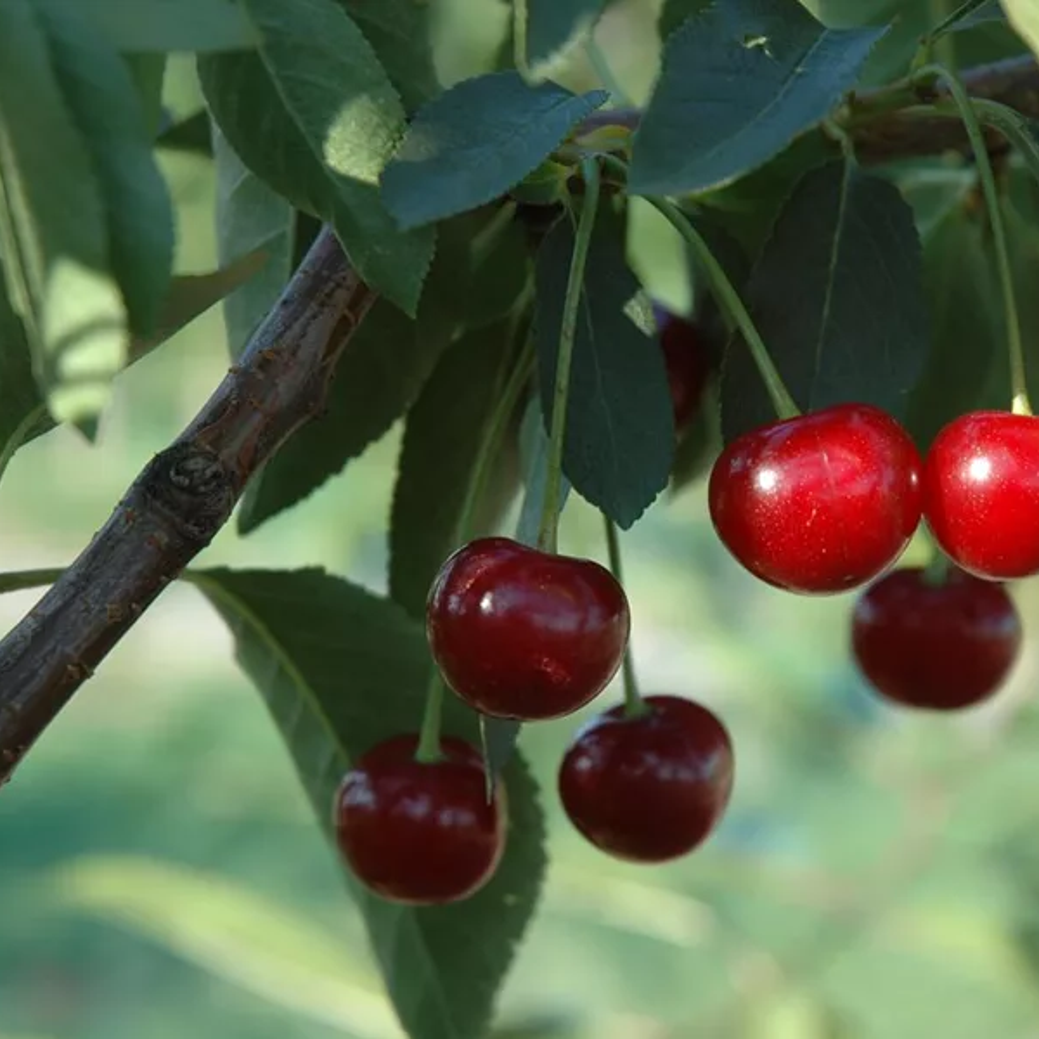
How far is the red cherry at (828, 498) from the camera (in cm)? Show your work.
Edges: (707, 498), (922, 498)
Actual span: about 2.2 cm
Span in the image = 922 - 707 = 215 px
Focal length: about 4050 px
Depth = focal length * actual span / span in the image = 4050 * 2.2 / 215 = 41.4 cm
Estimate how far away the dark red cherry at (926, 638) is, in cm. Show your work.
Edges: (850, 638), (1022, 638)
Actual span: about 2.1 cm
Span in the image = 1022 - 850 = 172 px
Depth = focal length * actual span / span in the image = 4050 * 2.1 / 172 = 49.4 cm
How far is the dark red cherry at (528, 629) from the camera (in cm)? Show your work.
Edges: (427, 625), (630, 625)
Actual span: about 2.0 cm
Span in the image = 630 - 427 = 203 px
Depth = focal length * actual span / span in the image = 4050 * 2.0 / 203 = 39.9 cm
